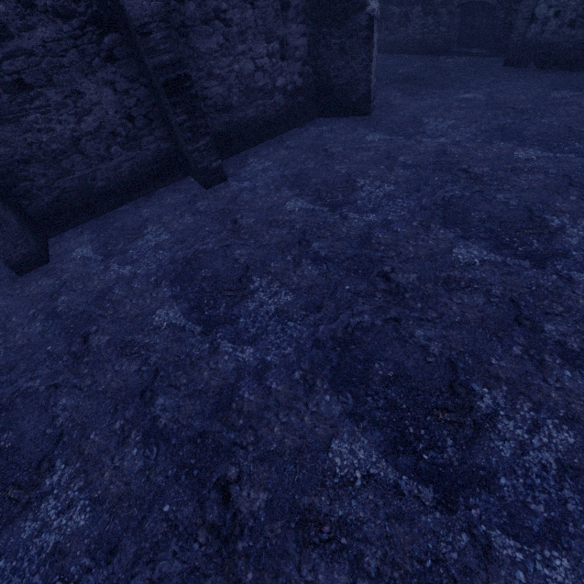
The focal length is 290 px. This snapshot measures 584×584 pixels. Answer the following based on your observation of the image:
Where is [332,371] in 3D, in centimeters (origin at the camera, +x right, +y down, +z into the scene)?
(48, 95, 350)

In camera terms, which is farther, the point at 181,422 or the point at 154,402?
the point at 154,402

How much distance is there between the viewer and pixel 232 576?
2.45 meters

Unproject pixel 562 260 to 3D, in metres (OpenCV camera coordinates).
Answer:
(3.67, -0.42, 3.98)

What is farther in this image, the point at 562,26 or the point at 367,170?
the point at 562,26

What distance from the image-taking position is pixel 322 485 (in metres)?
2.76

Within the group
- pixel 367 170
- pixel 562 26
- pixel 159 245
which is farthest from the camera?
pixel 562 26

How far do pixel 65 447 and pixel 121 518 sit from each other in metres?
1.21

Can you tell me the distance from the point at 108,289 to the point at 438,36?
14.2m

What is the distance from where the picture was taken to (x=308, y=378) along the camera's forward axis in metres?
3.50

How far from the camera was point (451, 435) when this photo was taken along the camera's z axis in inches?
112

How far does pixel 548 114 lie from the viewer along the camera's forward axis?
6759 mm

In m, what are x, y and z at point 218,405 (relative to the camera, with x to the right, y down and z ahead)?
(-0.87, 1.34, 3.47)

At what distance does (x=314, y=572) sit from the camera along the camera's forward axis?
2.38 meters

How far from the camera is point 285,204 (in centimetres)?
615

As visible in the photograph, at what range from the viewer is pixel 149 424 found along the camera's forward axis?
3457mm

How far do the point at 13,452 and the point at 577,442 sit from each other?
237 inches

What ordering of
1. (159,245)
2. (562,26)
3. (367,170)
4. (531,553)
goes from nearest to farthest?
1. (531,553)
2. (159,245)
3. (367,170)
4. (562,26)

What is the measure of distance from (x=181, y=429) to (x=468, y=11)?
1521 centimetres

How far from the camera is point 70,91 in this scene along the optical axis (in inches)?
229

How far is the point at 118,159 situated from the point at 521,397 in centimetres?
857

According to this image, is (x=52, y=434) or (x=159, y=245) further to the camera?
(x=159, y=245)

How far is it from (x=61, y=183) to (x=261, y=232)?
4.80m
